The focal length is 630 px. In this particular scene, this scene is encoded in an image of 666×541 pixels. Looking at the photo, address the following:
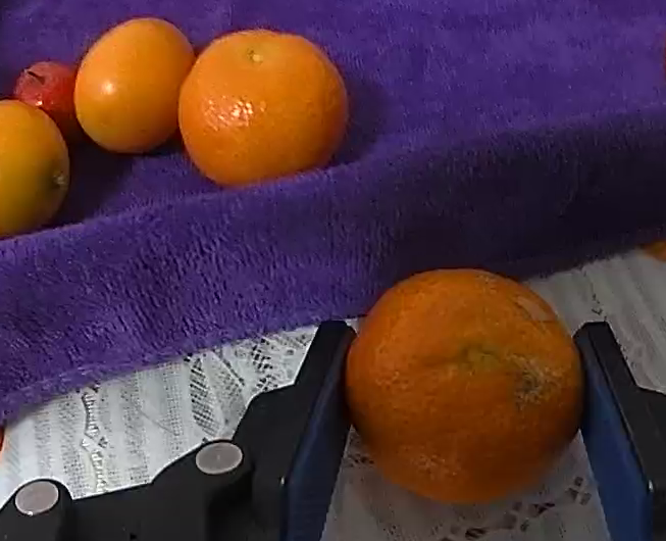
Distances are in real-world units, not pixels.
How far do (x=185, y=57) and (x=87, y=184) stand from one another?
0.043 m

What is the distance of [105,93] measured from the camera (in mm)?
145

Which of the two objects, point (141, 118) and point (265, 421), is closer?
point (265, 421)

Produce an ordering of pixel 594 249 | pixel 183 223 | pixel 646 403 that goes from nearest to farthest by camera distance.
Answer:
pixel 646 403 < pixel 183 223 < pixel 594 249

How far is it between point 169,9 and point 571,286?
15.8 cm

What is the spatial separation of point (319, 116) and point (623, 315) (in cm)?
8.7

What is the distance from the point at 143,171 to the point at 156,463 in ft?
0.248

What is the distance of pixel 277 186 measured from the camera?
116 mm

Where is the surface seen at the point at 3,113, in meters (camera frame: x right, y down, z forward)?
(-0.082, -0.034, 0.134)

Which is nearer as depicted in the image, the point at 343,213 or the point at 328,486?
the point at 328,486

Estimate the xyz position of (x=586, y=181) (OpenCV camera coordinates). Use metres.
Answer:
(0.054, -0.019, 0.126)

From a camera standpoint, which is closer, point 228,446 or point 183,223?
point 228,446

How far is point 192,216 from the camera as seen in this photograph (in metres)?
0.114

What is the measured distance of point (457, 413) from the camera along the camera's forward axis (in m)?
0.094

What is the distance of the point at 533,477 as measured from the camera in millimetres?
100

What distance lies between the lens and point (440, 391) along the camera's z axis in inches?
3.74

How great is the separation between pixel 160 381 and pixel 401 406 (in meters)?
0.063

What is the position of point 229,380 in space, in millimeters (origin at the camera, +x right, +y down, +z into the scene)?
(-23, 24, 136)

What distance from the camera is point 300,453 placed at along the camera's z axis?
0.280 feet

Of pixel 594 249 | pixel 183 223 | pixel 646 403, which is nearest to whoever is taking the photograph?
pixel 646 403

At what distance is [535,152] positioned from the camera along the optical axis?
120mm

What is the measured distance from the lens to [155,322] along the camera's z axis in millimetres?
124

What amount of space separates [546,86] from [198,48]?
0.110 metres
